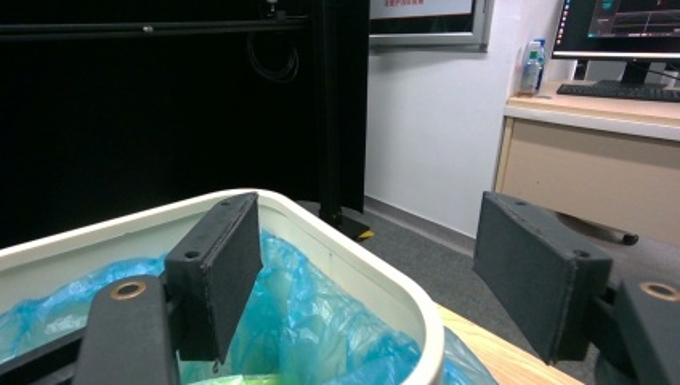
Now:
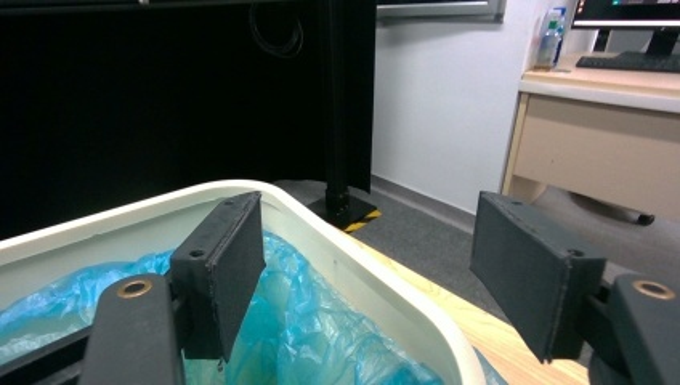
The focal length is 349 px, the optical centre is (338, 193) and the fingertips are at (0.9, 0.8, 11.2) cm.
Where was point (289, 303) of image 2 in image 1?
[291, 293]
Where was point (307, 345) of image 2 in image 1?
[306, 328]
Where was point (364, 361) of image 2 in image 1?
[354, 332]
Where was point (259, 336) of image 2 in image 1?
[262, 326]
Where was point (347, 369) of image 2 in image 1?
[340, 343]
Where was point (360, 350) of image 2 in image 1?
[351, 325]
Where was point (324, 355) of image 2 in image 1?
[321, 334]
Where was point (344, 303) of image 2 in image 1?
[338, 290]
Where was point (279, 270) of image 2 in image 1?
[282, 267]
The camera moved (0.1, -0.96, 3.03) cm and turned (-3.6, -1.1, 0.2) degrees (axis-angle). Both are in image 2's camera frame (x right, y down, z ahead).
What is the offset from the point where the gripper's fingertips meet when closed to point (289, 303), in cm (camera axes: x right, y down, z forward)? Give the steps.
In image 1: (291, 293)
Lens distortion: small
Without the rotation = (291, 293) rotated by (3.6, 1.1, -0.2) degrees = (299, 270)
Disparity in y = 270 - 303 = -33 px
Pixels from centre = 270 - 193 = 77 px
Depth = (focal length * move down - pixels from centre * move ahead) / disparity = (349 * (-0.96) - 77 * 3.03) / (-33) = (-335.04 - 233.31) / (-33) = -568.35 / (-33) = 17.2 cm
Right of the camera = (x - centre x) * depth / focal length = (289 - 338) * 17.2 / 349 = -2.4 cm
Down from the camera = (y - centre y) * depth / focal length = (303 - 193) * 17.2 / 349 = 5.4 cm
Offset = (right, down, depth) - fingertips = (-2.4, 5.4, 17.2) - (0.9, 0.8, 11.2) = (-3.3, 4.6, 6.0) cm
Between the fingers? no
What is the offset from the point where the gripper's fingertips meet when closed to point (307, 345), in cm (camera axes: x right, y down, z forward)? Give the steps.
In image 1: (306, 328)
Lens distortion: small
Without the rotation = (306, 328) rotated by (3.6, 1.1, -0.2) degrees = (314, 303)
Disparity in y = 303 - 345 = -42 px
Pixels from centre = 303 - 193 = 110 px
Depth = (focal length * move down - pixels from centre * move ahead) / disparity = (349 * (-0.96) - 110 * 3.03) / (-42) = (-335.04 - 333.3) / (-42) = -668.34 / (-42) = 15.9 cm
Right of the camera = (x - centre x) * depth / focal length = (307 - 338) * 15.9 / 349 = -1.4 cm
Down from the camera = (y - centre y) * depth / focal length = (345 - 193) * 15.9 / 349 = 6.9 cm
Offset = (right, down, depth) - fingertips = (-1.4, 6.9, 15.9) - (0.9, 0.8, 11.2) = (-2.3, 6.1, 4.7) cm
Between the fingers? no
